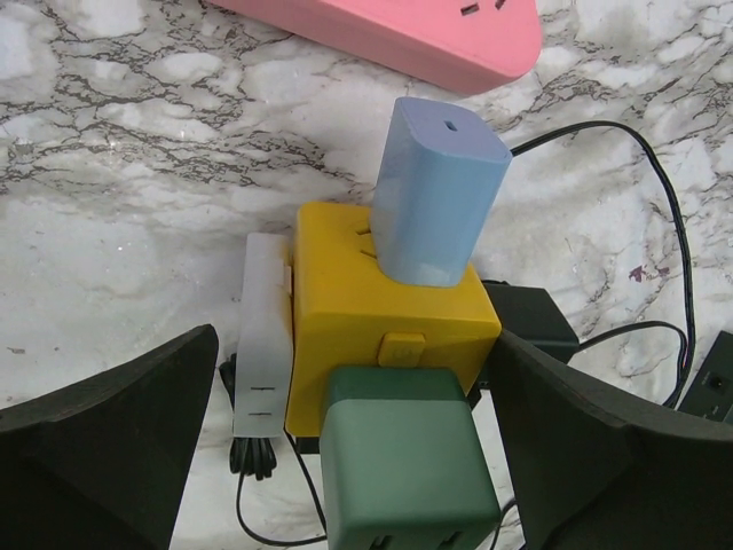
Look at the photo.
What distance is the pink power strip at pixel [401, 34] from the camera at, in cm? 14.6
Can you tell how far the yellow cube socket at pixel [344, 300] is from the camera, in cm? 12.4
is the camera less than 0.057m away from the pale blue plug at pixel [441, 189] No.
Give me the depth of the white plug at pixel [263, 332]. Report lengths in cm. 13.3
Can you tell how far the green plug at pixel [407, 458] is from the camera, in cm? 11.1
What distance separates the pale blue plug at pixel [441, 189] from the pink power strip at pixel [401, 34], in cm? 6.4
